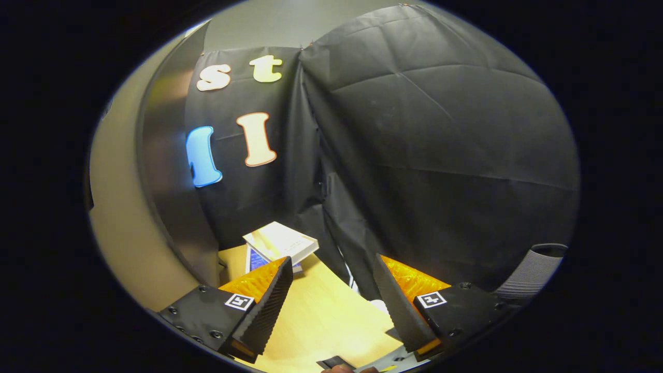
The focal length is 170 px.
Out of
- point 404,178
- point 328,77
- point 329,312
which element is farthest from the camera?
point 328,77

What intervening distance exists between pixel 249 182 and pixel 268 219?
0.792 feet

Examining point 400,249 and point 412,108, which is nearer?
point 412,108

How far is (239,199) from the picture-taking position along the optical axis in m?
0.691

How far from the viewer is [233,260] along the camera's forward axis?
1.790 feet

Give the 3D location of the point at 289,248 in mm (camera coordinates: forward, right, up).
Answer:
(482, -132, -208)

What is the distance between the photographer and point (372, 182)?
666mm

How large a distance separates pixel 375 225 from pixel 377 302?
636mm

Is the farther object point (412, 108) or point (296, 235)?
point (296, 235)

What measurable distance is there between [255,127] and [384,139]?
618 mm

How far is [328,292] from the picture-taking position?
398 mm

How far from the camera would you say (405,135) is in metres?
0.464

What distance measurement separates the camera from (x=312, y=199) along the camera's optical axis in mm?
924

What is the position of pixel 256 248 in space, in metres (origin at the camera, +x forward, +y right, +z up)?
(0.482, -0.253, -0.220)

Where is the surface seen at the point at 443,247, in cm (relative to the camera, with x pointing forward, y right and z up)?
(45.9, 39.7, -23.0)

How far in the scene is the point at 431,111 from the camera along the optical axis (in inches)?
14.52

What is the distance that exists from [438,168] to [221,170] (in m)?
0.841

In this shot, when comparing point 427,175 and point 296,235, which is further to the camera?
point 296,235

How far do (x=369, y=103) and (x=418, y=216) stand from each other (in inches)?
19.49

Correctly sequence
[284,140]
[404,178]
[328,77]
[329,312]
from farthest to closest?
1. [284,140]
2. [328,77]
3. [404,178]
4. [329,312]

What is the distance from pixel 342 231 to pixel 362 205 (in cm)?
21.2

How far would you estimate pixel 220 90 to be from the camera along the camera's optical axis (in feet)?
1.804

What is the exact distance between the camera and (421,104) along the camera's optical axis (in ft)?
1.253
